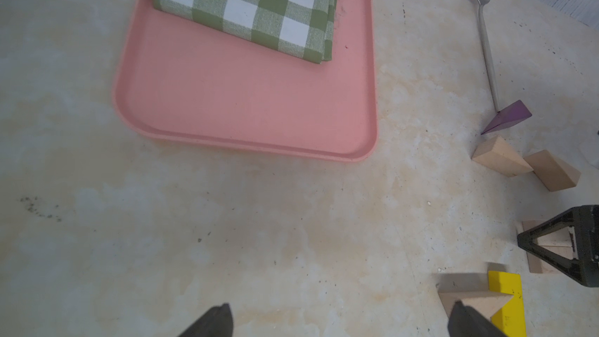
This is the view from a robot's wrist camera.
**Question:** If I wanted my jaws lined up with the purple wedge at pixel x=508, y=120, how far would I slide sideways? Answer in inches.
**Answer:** right 8.8 in

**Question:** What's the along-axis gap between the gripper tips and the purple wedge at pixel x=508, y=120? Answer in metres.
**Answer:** 0.230 m

